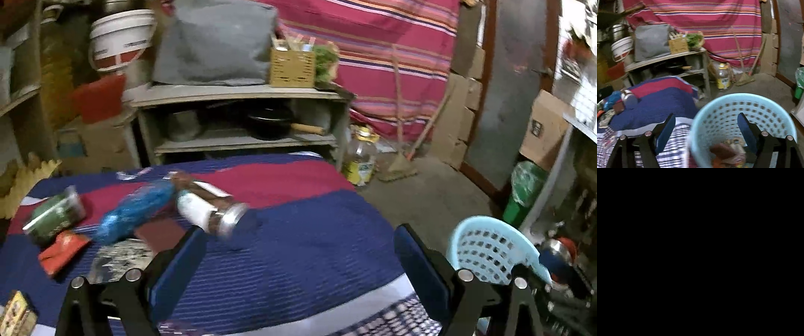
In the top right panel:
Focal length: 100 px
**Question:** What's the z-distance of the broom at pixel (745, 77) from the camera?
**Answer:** 1256 mm

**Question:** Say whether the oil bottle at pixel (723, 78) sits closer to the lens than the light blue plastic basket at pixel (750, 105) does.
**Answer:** No

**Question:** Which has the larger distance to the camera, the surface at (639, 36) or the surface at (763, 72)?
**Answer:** The surface at (763, 72)

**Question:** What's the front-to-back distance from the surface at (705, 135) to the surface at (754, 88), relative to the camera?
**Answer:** 880 mm

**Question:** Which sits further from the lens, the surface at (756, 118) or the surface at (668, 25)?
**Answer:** The surface at (668, 25)

